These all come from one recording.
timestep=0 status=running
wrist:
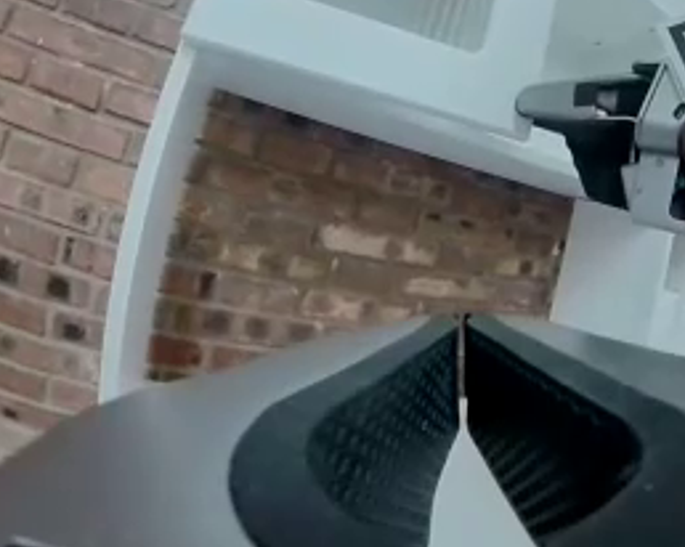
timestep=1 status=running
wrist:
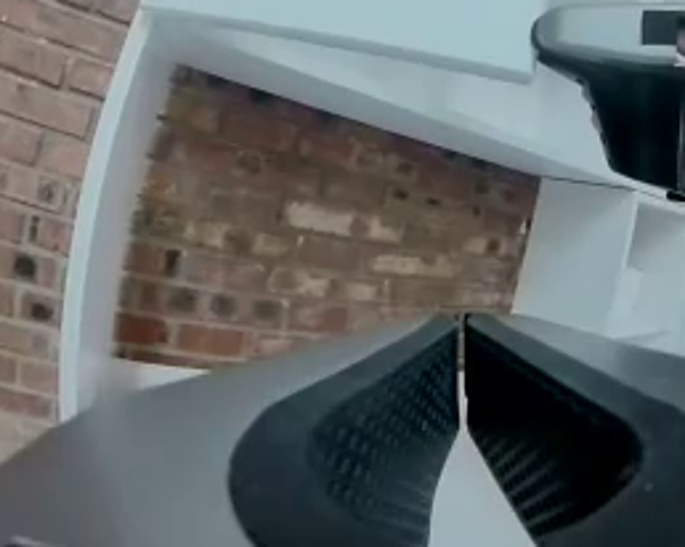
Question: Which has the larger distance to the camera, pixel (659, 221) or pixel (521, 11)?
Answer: Pixel (659, 221) is more distant.

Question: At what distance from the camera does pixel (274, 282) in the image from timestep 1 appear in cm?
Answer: Approximately 72.6 cm.

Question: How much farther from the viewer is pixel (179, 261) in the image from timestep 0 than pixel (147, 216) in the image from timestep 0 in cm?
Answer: Depth difference is 30.8 cm.

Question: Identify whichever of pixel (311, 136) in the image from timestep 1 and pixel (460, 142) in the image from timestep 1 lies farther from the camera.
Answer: The farther one is pixel (311, 136) in the image from timestep 1.

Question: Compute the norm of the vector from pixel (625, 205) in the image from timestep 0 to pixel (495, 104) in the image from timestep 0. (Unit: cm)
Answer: Best guess: 14.1 cm.

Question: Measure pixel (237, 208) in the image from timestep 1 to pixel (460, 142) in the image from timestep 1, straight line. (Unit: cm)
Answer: Just about 36.8 cm.

